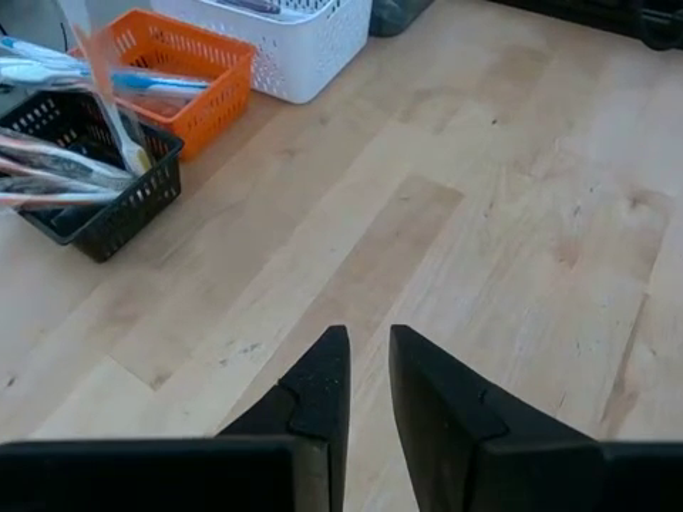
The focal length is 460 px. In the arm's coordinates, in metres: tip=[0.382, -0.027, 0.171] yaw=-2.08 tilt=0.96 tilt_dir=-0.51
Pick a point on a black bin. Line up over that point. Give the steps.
Black bin: pixel (57, 115)
Where the gripper would land: (340, 478)
Gap right in the image: about -0.239 m
Gap up in the image: about 0.283 m
Image right, in the arm's axes = (cos(yaw), sin(yaw)) = (cos(-2.08), sin(-2.08)) = (-0.487, -0.873)
Image up, in the arm's axes = (-sin(yaw), cos(yaw)) = (0.873, -0.487)
Move = gap right * image right + gap up * image up = -0.239 * (-0.487, -0.873) + 0.283 * (0.873, -0.487) = (0.363, 0.071) m
New position = tip + move = (0.382, -0.027) + (0.363, 0.071) = (0.745, 0.044) m
Length of the move = sqrt(0.363^2 + 0.071^2) = 0.370 m
Lined up already (within 0.02 m)? 0.370 >= 0.02, so no
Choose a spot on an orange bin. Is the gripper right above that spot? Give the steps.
Orange bin: pixel (165, 44)
Where the gripper would land: (340, 478)
Gap right in the image: about -0.163 m
Gap up in the image: about 0.383 m
Image right, in the arm's axes = (cos(yaw), sin(yaw)) = (cos(-2.08), sin(-2.08)) = (-0.487, -0.873)
Image up, in the arm's axes = (-sin(yaw), cos(yaw)) = (0.873, -0.487)
Move = gap right * image right + gap up * image up = -0.163 * (-0.487, -0.873) + 0.383 * (0.873, -0.487) = (0.414, -0.044) m
New position = tip + move = (0.382, -0.027) + (0.414, -0.044) = (0.796, -0.071) m
Length of the move = sqrt(0.414^2 + (-0.044)^2) = 0.416 m
Lined up (within 0.02 m)? 0.416 >= 0.02, so no
